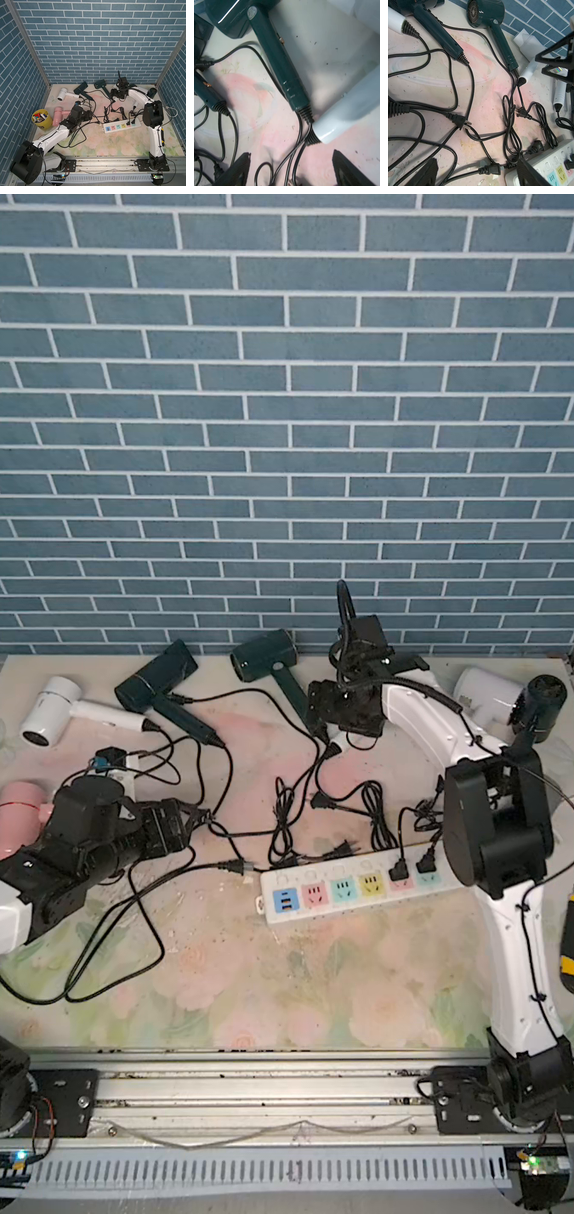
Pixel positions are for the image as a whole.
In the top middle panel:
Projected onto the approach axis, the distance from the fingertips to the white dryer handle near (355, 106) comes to 1.6in.
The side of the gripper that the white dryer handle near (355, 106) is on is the right.
